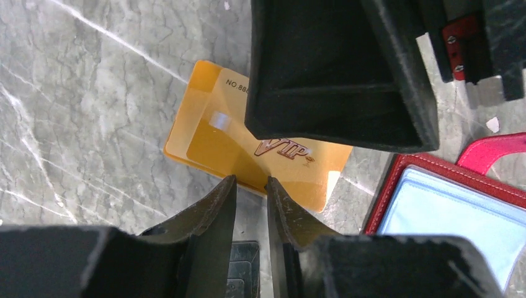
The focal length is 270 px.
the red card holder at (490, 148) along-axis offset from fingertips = 2cm
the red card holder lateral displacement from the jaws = 14cm to the right
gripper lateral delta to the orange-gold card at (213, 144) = 2cm to the left
